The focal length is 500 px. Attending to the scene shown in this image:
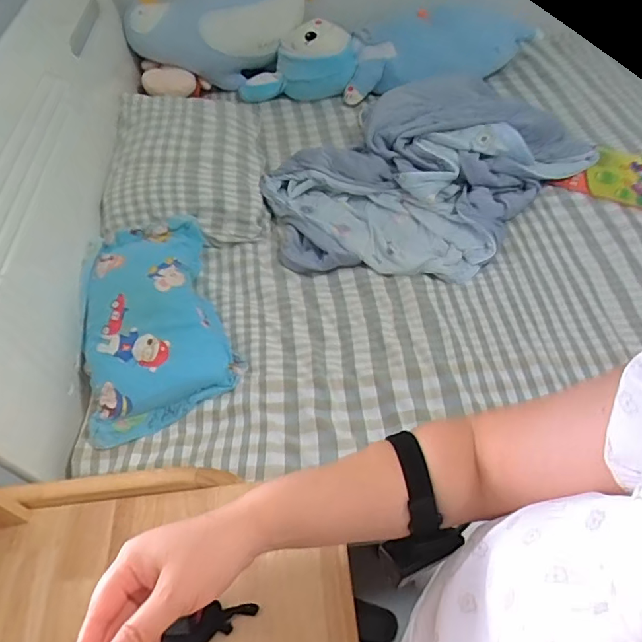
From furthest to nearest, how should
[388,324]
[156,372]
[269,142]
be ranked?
[269,142] > [388,324] > [156,372]

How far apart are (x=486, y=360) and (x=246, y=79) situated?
139.4 cm

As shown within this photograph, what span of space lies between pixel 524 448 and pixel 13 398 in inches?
32.32

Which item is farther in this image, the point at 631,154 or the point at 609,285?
the point at 631,154

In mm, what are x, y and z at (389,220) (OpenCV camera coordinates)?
(167, -245, 1227)

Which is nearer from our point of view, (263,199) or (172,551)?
(172,551)

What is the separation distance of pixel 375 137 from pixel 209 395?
2.596ft

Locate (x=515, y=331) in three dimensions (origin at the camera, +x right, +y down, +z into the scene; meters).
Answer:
(0.394, 0.021, 1.014)

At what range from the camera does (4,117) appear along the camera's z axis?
121.8 cm

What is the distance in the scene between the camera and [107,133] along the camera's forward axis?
1.39 meters

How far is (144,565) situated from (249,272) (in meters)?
0.87

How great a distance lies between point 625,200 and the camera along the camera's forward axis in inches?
48.46

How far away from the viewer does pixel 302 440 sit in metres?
0.89

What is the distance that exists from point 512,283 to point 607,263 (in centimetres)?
22.3

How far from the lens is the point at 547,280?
110.1 cm

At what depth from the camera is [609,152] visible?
52.18 inches

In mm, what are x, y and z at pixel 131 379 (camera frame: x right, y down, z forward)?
(-344, 106, 908)

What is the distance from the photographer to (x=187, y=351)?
0.97 meters

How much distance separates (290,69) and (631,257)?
1.21m

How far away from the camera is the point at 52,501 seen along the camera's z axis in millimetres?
658

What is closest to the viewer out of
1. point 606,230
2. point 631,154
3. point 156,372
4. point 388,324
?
point 156,372

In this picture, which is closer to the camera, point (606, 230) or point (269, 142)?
point (606, 230)

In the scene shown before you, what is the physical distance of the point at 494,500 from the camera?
393 millimetres
